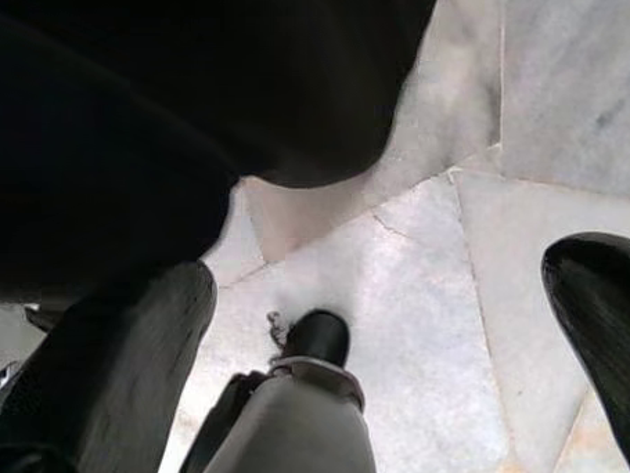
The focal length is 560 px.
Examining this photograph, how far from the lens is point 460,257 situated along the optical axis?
23.89 inches

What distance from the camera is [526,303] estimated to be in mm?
604

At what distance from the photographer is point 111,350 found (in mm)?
67

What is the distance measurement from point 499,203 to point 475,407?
0.734 ft

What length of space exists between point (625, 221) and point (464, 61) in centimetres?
24.3

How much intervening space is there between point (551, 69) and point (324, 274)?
0.327 m

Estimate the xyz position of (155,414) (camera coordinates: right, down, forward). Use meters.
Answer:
(-0.023, 0.026, 0.079)

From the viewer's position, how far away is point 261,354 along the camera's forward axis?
2.025 feet

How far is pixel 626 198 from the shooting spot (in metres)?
0.598

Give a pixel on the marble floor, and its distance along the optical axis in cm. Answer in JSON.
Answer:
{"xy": [585, 82], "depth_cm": 60.0}

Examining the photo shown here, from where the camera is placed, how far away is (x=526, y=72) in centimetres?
60.3

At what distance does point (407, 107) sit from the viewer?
1.995ft

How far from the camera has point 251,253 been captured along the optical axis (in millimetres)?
617

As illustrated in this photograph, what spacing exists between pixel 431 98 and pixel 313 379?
40.5 centimetres

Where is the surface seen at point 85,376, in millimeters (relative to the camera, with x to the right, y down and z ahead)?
(-26, 16, 63)
